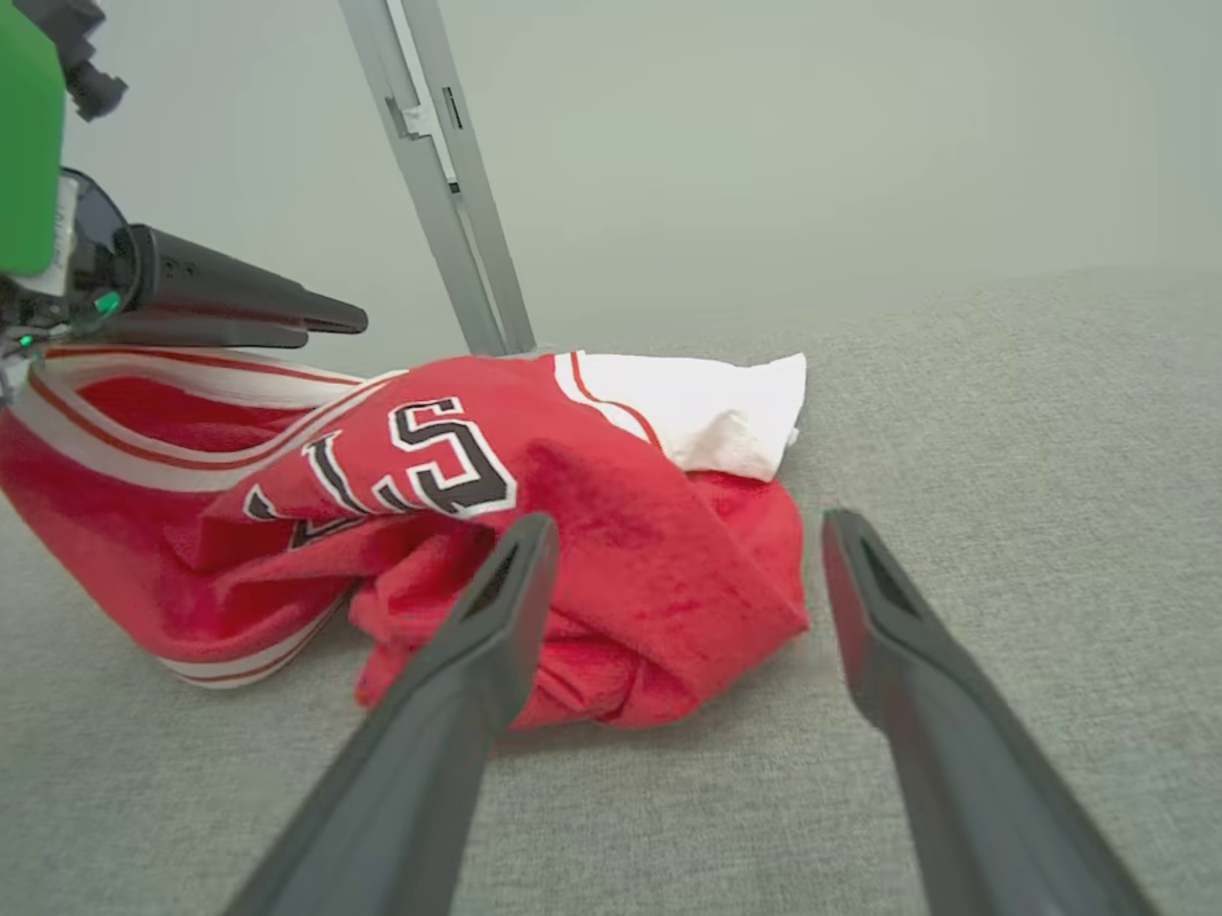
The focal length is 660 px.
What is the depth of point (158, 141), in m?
0.607
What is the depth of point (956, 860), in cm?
6.2
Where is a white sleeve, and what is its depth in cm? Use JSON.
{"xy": [710, 409], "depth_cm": 24.8}
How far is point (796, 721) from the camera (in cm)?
18.7
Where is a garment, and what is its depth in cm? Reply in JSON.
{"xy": [241, 486], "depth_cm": 21.6}
